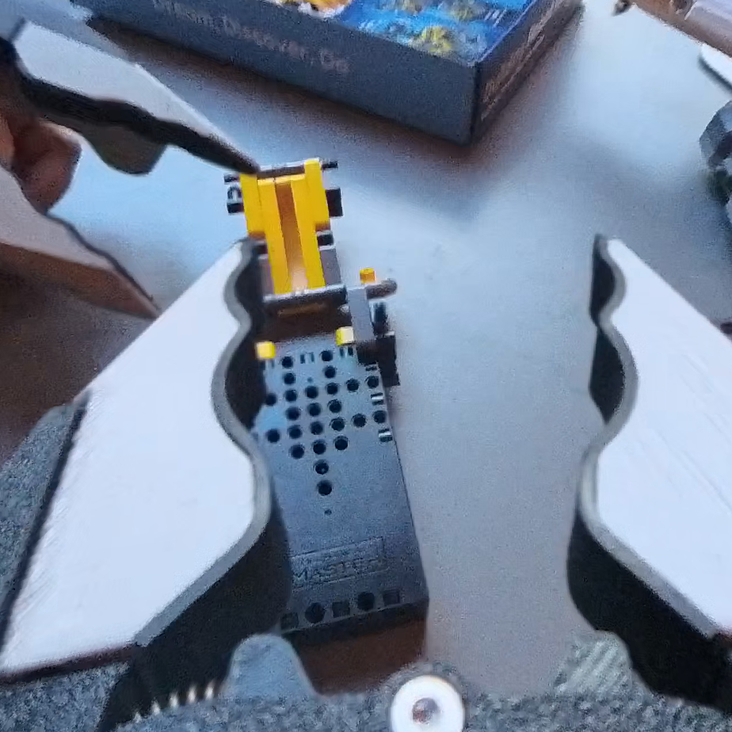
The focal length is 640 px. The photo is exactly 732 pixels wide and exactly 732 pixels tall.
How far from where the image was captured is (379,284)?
0.951 ft

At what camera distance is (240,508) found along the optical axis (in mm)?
77

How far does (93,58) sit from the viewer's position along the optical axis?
25.9 cm

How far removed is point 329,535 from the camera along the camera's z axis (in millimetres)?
226

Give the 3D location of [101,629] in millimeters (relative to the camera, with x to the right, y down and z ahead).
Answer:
(-25, 25, 67)

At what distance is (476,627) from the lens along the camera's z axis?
228 millimetres

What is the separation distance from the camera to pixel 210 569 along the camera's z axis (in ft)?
0.23

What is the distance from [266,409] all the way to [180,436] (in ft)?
0.55

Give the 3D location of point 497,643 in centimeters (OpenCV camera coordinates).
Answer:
(4.6, 9.4, 22.5)

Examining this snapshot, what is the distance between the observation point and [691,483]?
75mm

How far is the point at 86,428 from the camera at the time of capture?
90 millimetres

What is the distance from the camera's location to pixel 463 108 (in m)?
0.35

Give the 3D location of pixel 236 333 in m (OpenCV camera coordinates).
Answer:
(-0.020, -0.006, 0.105)
